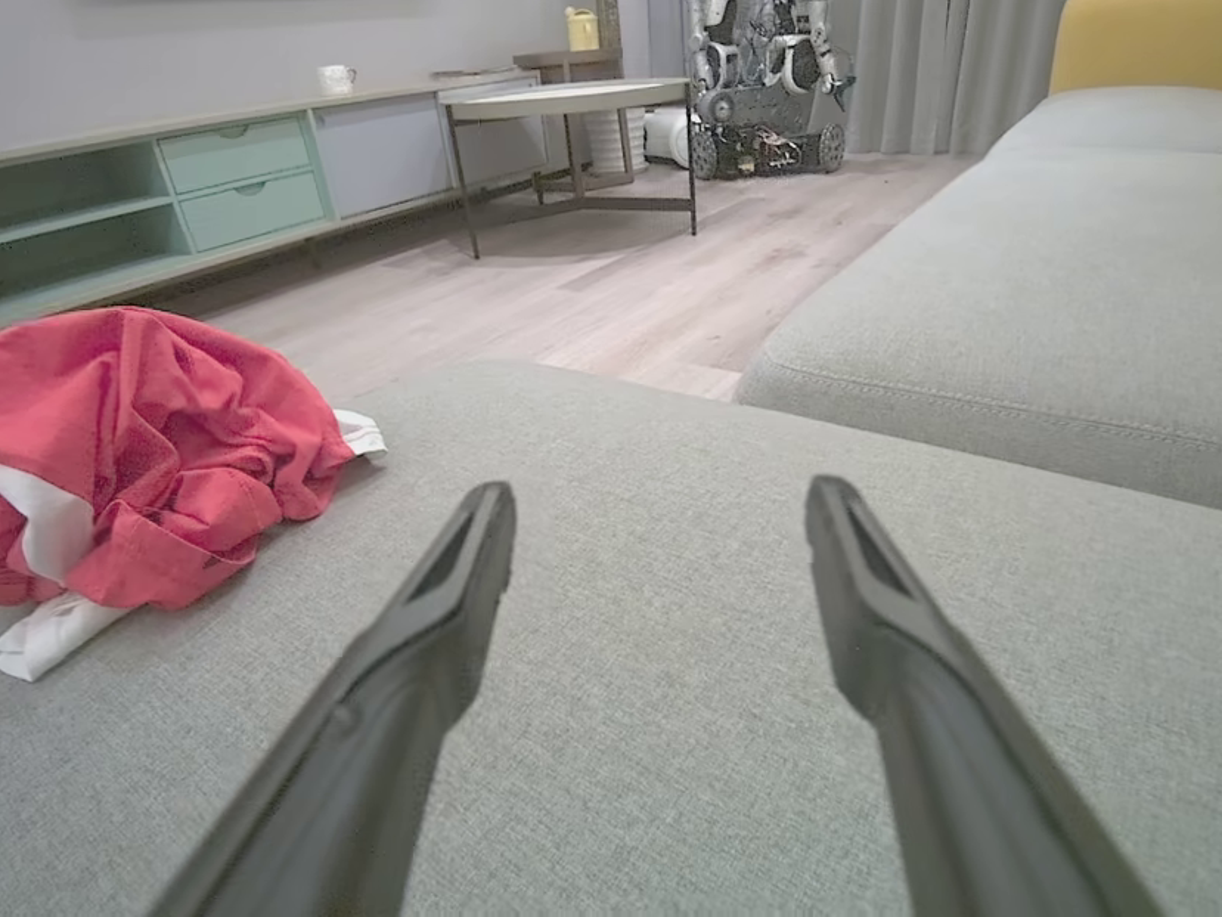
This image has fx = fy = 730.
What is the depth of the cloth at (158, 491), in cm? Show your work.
True size ≈ 15.3 cm
Edge pixels: (74, 313), (206, 591)
Size in the image = √((206 − 74)² + (591 − 313)²) = 308 px
Distance = focal length × true size / size in the image = 730 × 15.3 / 308 = 36.3 cm
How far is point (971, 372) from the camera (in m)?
0.569
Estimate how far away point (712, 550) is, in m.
0.339
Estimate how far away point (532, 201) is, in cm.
308.6
